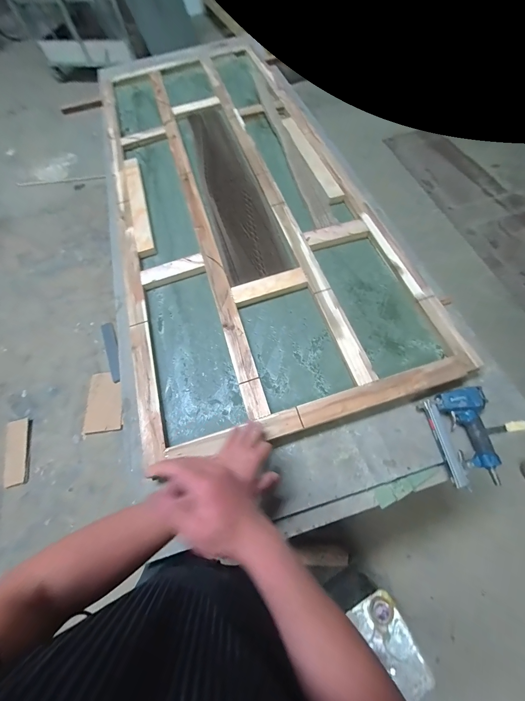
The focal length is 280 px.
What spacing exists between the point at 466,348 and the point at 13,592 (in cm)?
89.2

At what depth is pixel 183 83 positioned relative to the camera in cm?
146.0

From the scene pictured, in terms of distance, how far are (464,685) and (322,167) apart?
2.083 metres

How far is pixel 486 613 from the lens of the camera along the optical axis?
1181mm

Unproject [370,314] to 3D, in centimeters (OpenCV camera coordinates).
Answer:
(29.9, -10.0, 77.5)

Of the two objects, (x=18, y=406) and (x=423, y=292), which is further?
(x=18, y=406)

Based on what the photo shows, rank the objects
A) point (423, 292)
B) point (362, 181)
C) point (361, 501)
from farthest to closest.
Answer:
point (362, 181) → point (423, 292) → point (361, 501)

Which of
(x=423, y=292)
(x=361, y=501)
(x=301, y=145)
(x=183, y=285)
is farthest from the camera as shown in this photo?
(x=301, y=145)

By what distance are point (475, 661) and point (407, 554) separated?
0.479m

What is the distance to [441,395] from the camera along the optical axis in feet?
2.148

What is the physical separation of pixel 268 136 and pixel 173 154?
15.72 inches

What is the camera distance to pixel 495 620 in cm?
116.7

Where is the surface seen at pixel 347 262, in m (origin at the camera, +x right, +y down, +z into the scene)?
(0.259, -0.265, 0.852)

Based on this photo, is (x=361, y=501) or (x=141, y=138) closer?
(x=361, y=501)

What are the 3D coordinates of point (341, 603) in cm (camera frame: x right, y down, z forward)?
(29.1, 92.4, 102.9)

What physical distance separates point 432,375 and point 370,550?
0.954m

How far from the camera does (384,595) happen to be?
2.735 ft

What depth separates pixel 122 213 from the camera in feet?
3.300

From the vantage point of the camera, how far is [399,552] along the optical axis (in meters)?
1.176

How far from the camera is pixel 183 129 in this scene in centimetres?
122.4

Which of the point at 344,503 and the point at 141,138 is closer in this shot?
the point at 344,503

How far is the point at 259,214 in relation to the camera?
3.095ft

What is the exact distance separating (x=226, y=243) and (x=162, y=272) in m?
0.222
